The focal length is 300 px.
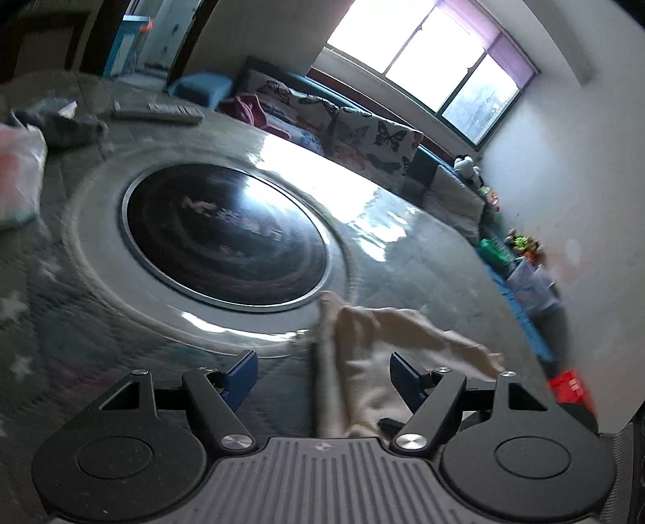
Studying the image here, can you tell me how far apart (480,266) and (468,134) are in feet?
9.077

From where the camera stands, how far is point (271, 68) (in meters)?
1.458

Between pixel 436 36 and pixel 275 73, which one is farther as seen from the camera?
pixel 436 36

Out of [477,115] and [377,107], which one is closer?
[377,107]

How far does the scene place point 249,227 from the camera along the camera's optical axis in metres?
0.302

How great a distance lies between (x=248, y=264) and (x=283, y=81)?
5.827 ft

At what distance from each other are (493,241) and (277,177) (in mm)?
2362

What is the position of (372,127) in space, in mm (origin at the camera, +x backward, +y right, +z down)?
(-1725, 316, -995)

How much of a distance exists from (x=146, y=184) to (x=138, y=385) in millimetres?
260

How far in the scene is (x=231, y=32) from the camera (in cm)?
128.4

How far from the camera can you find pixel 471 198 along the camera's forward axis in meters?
2.147

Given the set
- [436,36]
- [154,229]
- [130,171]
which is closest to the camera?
[154,229]

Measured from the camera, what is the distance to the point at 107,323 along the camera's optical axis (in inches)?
5.96

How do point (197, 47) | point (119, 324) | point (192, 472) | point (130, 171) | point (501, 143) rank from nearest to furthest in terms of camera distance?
point (192, 472)
point (119, 324)
point (130, 171)
point (197, 47)
point (501, 143)

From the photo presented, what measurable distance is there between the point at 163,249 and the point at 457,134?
126.52 inches

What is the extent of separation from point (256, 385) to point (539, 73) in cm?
377.1

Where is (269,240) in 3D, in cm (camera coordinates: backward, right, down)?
(-30.5, -5.5, -4.4)

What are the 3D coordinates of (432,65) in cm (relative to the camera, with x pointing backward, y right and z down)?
(-213.5, 102.4, -204.3)

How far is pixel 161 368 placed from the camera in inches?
6.15

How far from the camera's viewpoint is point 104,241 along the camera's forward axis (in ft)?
0.620

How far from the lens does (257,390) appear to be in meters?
0.182

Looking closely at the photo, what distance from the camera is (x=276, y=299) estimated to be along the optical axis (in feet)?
0.832

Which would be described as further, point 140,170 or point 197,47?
point 197,47
